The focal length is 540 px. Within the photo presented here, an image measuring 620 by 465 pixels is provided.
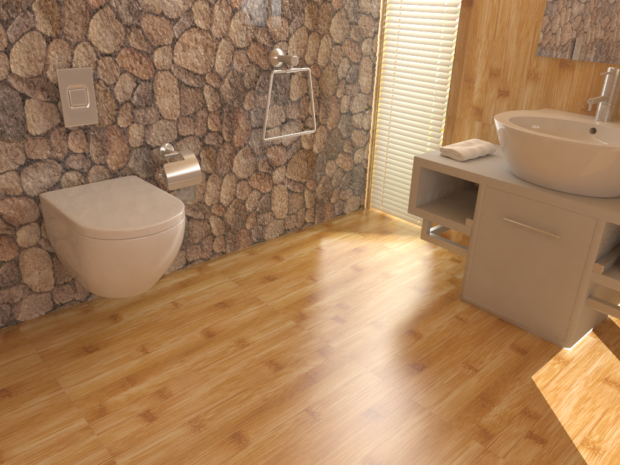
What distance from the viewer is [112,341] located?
6.52ft

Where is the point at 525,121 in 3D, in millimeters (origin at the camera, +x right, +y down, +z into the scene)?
(881, -455, 2199)

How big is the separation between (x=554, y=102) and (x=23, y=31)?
2068mm

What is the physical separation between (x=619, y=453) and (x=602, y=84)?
140cm

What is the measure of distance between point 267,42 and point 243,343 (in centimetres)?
132

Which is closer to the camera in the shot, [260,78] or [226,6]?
[226,6]

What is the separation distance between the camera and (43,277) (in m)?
2.04

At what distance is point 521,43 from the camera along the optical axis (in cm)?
236

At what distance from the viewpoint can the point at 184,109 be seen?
87.4 inches

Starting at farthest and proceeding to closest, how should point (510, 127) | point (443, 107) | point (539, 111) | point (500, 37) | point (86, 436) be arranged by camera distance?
1. point (443, 107)
2. point (500, 37)
3. point (539, 111)
4. point (510, 127)
5. point (86, 436)

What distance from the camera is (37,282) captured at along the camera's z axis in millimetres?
2034

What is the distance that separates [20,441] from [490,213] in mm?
1783

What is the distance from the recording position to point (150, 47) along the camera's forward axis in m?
2.04

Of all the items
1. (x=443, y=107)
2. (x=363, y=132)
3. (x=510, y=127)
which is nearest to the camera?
(x=510, y=127)

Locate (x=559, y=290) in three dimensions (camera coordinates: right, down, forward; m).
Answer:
(0.93, 0.22, 2.00)

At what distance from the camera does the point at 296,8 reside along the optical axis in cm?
244

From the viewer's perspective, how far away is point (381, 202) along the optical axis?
3.22 metres

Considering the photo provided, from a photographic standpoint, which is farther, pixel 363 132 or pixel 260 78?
pixel 363 132

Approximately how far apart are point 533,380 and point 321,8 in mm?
1857

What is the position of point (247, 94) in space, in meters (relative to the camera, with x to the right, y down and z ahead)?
(-0.28, -0.62, 2.41)

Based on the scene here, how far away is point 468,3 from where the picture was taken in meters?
2.49

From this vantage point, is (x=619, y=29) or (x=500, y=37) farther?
(x=500, y=37)

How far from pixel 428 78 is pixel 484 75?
12.7 inches
